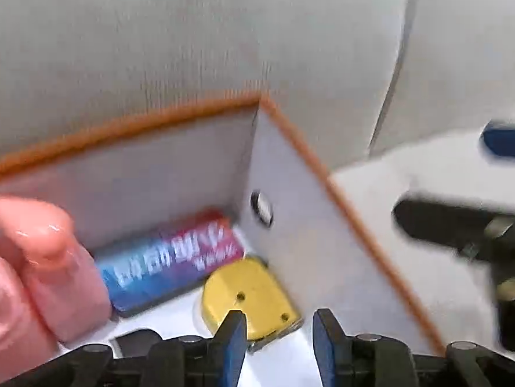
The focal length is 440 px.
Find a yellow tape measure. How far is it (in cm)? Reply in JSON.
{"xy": [248, 297], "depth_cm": 25.2}
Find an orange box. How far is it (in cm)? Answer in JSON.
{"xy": [308, 161], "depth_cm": 21.8}
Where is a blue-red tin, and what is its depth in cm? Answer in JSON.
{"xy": [169, 261], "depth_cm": 25.7}
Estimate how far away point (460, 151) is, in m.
0.43
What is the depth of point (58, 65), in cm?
22.2
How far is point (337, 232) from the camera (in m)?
0.21
